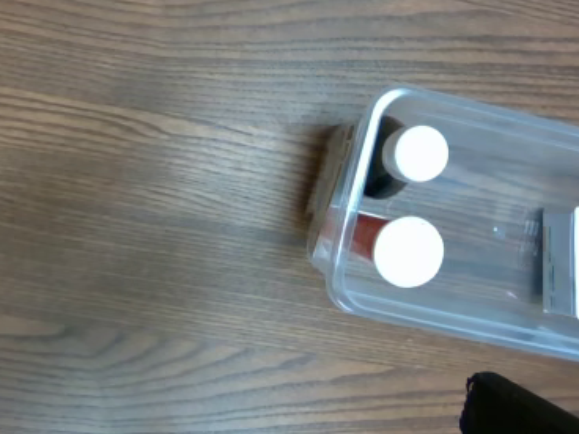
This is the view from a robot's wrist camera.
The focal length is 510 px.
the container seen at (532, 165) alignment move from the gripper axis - 0.25 meters right / 0.07 meters down
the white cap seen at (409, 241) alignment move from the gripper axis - 0.09 meters right / 0.05 meters down
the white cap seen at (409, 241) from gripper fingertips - 0.18 meters
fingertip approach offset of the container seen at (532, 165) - 0.30 meters
